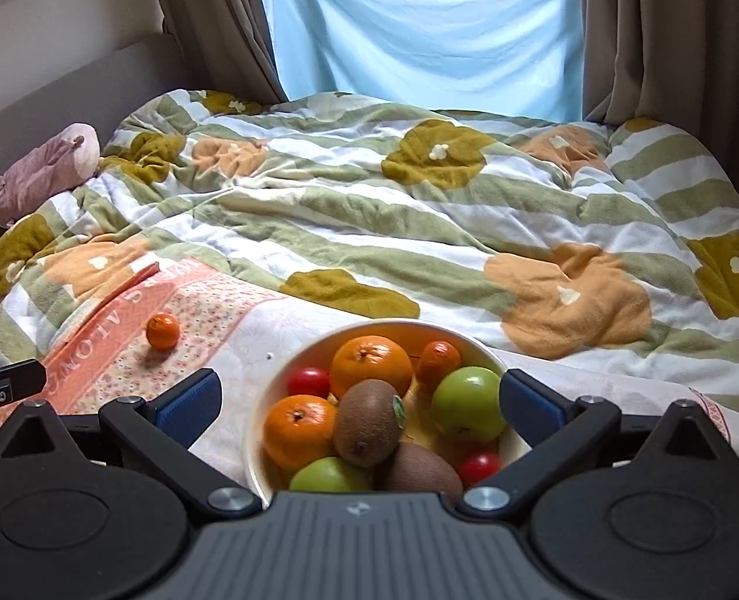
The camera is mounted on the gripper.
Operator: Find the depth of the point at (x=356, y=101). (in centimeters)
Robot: 122.6 centimeters.
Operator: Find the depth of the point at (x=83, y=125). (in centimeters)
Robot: 98.7 centimeters.
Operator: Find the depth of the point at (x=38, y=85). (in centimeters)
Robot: 101.6 centimeters.
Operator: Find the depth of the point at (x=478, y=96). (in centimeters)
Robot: 134.9 centimeters.
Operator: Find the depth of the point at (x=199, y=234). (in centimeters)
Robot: 94.8 centimeters.
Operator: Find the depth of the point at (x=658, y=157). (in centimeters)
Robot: 81.8 centimeters.
